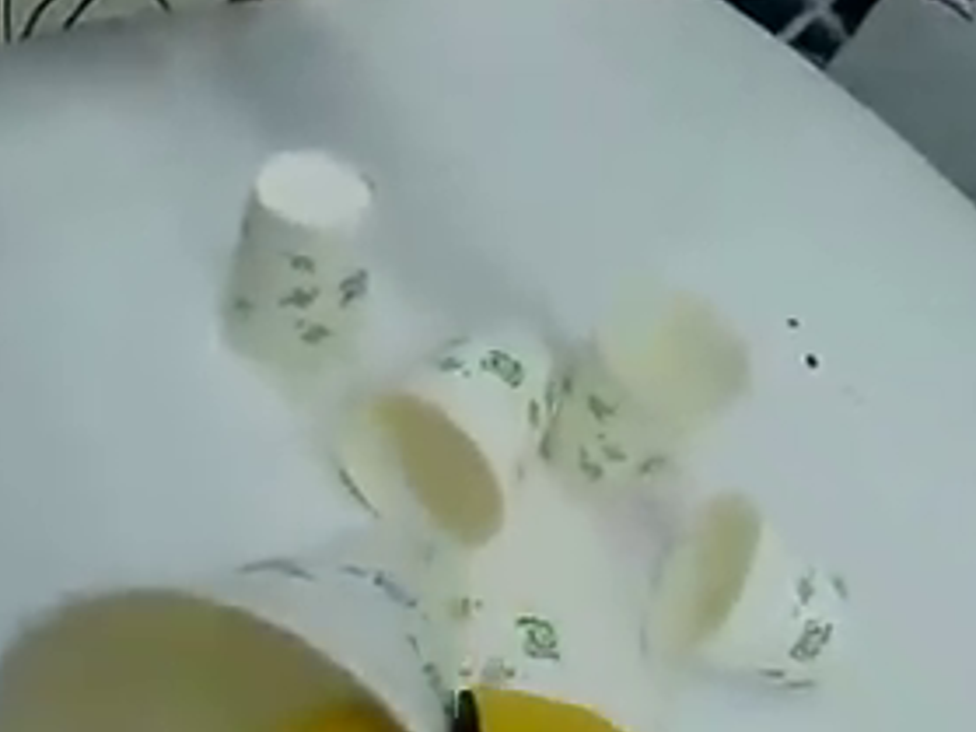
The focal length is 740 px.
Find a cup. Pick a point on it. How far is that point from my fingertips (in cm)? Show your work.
Where the fingertips would meet: at (508, 627), depth ≈ 12.8 cm
Cup: at (432, 446), depth ≈ 28.2 cm
Ahead = object depth - fingertip depth = 28.2 - 12.8 = 15.4 cm
Right of the fingertips ≈ -1.7 cm
Down from the fingertips ≈ -0.9 cm
Distance = sqrt(ahead^2 + right^2 + down^2) = sqrt(15.4^2 + (-1.7)^2 + (-0.9)^2) = 15.5 cm
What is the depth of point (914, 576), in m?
0.36
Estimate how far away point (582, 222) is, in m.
0.48
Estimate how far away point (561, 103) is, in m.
0.59
